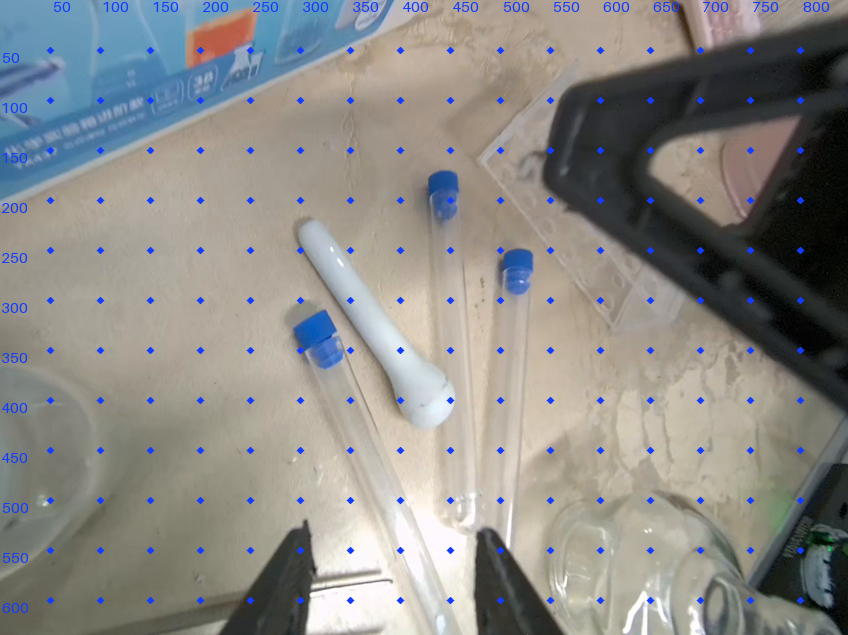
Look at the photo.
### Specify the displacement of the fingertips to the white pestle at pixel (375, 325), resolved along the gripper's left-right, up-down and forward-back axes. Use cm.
Left 0.6 cm, up 0.8 cm, forward 9.6 cm.

